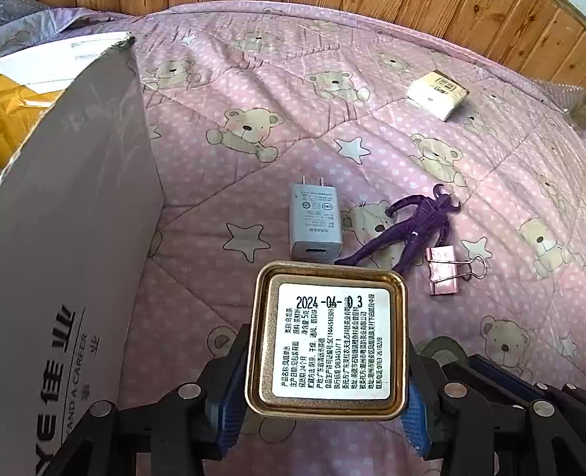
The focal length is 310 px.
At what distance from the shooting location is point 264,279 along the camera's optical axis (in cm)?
9.4

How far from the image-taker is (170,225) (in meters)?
0.192

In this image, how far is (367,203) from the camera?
0.219 m

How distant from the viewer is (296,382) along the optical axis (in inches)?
3.12

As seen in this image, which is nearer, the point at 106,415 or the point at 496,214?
the point at 106,415

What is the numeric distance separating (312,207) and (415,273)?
8.3cm

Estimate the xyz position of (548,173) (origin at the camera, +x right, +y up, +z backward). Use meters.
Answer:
(0.326, 0.088, -0.297)

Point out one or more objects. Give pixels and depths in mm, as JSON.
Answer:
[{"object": "open cardboard box", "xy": [59, 262], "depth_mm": 82}, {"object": "white charger", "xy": [314, 224], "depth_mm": 184}, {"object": "pink binder clip", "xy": [443, 269], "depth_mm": 189}, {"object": "pink bear quilt", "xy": [271, 120], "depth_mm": 251}, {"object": "square gold tin", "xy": [329, 343], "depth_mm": 85}, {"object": "white packet", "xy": [438, 94], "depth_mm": 285}]

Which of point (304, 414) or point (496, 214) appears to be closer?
point (304, 414)

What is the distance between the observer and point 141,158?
14.1 cm

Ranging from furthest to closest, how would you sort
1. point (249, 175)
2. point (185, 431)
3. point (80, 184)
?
point (249, 175), point (80, 184), point (185, 431)

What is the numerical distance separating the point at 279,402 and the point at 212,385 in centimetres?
2.0

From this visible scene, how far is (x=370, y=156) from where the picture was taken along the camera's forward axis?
24.7cm

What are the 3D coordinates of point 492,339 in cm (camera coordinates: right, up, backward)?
(13.9, -7.1, -17.8)

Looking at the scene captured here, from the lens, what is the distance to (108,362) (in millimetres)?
122

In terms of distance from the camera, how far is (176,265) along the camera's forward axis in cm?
17.9

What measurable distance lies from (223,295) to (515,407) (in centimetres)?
15.2

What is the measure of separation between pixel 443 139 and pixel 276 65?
194 millimetres
